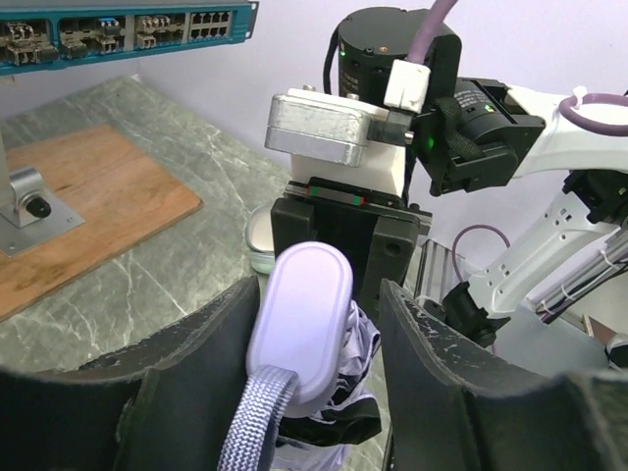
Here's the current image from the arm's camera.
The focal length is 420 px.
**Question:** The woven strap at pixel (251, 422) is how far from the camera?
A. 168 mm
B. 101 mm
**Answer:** B

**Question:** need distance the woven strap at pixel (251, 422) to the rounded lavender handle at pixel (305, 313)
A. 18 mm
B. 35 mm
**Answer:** B

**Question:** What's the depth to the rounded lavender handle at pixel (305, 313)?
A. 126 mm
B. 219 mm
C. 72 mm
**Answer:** A

